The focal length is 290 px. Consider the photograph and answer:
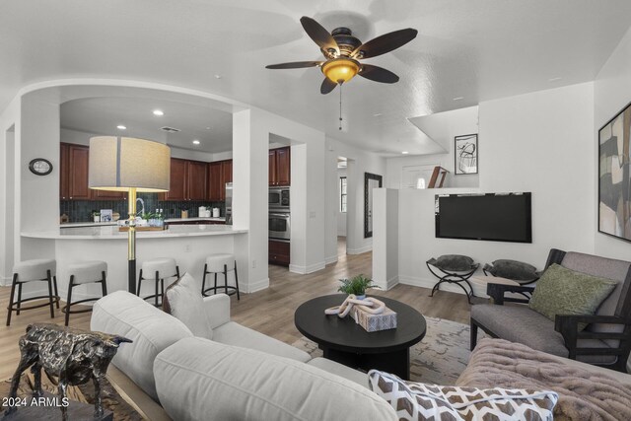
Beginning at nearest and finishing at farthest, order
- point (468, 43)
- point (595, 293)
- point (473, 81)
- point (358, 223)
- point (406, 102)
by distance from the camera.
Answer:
point (595, 293), point (468, 43), point (473, 81), point (406, 102), point (358, 223)

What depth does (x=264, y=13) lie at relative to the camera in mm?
2156

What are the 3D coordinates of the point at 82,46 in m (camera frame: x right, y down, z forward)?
(-2.07, -1.45, 2.61)

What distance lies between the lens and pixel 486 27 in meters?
2.31

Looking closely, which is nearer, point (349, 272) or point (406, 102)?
point (406, 102)

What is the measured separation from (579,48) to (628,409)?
2.89m

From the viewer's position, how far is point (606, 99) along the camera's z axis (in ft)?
9.23

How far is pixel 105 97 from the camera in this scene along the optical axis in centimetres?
375

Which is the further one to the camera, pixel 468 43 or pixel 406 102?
pixel 406 102

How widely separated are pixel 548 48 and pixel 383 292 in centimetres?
328

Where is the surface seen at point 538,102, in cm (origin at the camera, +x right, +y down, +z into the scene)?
(272, -132, 359)

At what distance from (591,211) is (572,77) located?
1.49m

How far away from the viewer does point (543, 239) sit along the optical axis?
3602 mm

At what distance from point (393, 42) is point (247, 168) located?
8.87ft

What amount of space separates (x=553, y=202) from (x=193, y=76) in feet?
14.5

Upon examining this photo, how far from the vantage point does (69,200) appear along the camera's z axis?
5605 mm

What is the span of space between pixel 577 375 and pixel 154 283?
13.0 feet

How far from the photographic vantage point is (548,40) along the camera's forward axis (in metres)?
2.49

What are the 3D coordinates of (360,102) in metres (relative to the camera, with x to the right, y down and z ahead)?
(0.61, -1.47, 3.99)

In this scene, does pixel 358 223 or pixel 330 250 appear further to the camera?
pixel 358 223

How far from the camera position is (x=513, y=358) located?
1477 millimetres

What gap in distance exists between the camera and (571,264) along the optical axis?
2.28 m

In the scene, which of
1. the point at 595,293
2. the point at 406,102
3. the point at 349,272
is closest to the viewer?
the point at 595,293
